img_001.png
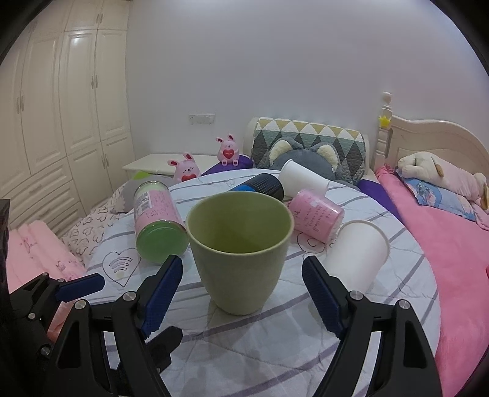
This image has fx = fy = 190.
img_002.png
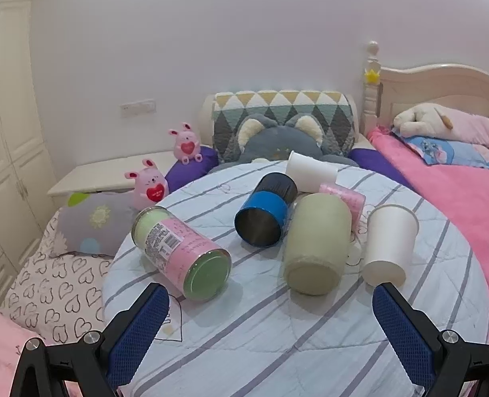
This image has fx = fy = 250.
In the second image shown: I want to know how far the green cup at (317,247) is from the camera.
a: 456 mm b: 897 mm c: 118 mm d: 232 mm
d
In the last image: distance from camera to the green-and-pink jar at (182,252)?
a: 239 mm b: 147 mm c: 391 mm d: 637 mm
a
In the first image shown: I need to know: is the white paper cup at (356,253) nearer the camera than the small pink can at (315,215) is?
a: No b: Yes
b
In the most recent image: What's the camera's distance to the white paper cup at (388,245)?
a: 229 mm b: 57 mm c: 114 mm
a
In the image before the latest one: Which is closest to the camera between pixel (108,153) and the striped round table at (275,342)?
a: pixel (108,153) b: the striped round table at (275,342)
b
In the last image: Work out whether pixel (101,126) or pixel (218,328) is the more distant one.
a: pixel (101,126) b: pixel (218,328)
a
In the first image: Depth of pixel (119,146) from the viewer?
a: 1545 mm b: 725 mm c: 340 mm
a
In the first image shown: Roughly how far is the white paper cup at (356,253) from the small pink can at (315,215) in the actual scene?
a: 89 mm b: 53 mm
a
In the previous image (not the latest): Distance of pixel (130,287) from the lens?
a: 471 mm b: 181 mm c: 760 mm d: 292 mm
b
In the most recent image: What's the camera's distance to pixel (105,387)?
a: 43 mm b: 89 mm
a
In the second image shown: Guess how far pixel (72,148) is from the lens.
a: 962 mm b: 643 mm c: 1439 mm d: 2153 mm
c
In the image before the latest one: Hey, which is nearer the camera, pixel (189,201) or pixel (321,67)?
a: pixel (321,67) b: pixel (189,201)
b
